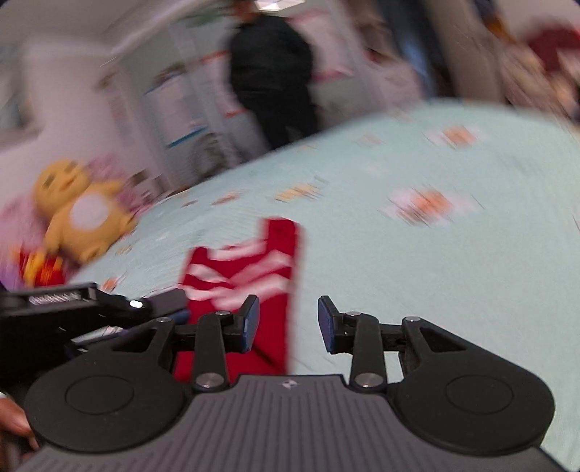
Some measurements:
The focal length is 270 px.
For my depth test, please say which of the spot at pixel (236, 206) and the spot at pixel (438, 139) is the farther object. Answer in a sentence. Between the spot at pixel (236, 206) and the spot at pixel (438, 139), the greater distance from the camera belongs to the spot at pixel (236, 206).
what is distance of the spot at pixel (265, 94) to the camera
(Unit: centimeters) Answer in a sentence. The image puts the spot at pixel (265, 94) at a depth of 133.4 centimeters.
i need the depth for the spot at pixel (450, 110)
(Unit: centimeters) Answer in a sentence. Looking through the camera, the spot at pixel (450, 110) is about 83.7 centimeters away.
